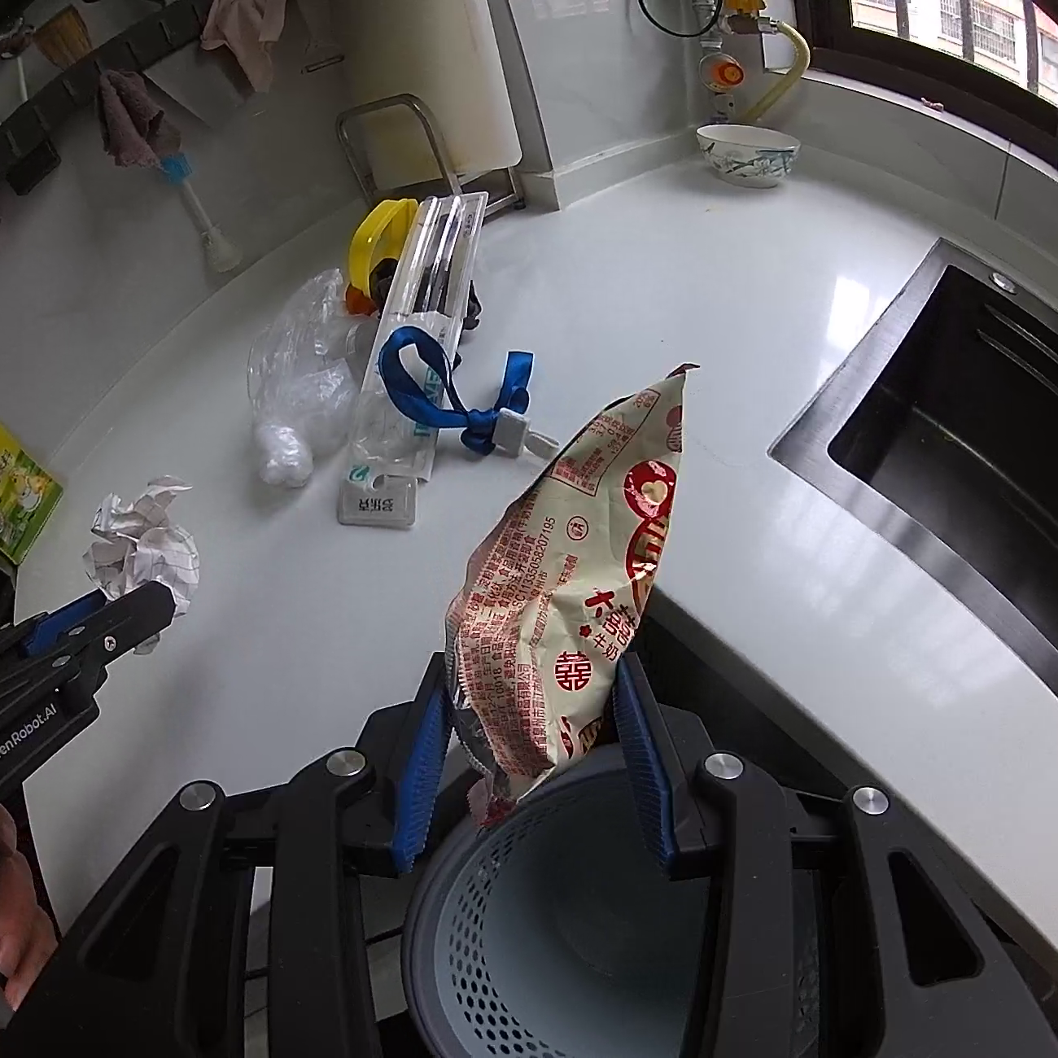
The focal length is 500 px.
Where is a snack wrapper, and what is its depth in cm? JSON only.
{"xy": [579, 587], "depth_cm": 11.6}
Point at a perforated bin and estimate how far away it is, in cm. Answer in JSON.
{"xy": [572, 935], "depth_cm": 37.3}
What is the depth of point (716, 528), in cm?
21.6
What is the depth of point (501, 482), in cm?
25.4
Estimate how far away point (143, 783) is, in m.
0.21
